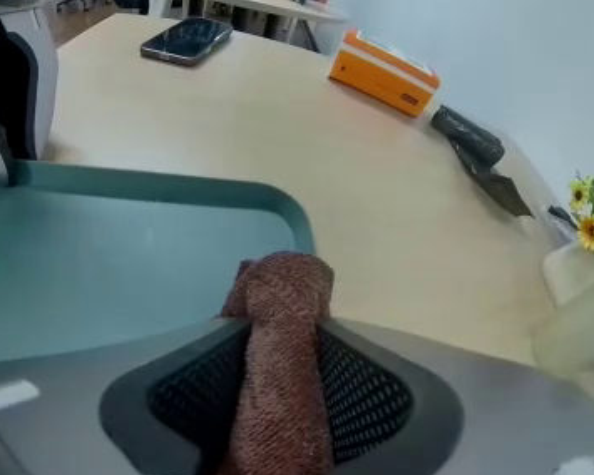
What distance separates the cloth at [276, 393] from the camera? Estimated at 8.6 cm.
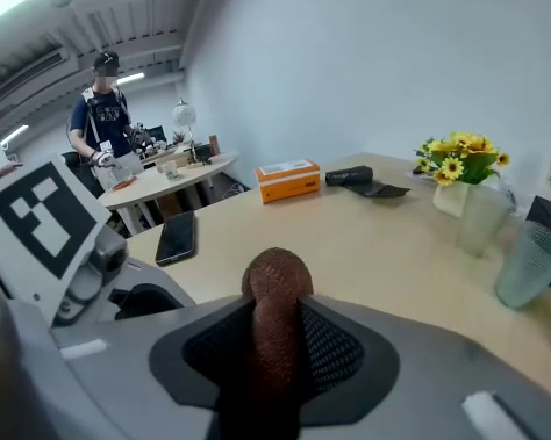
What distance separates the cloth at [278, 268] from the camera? Estimated at 10.7 cm.
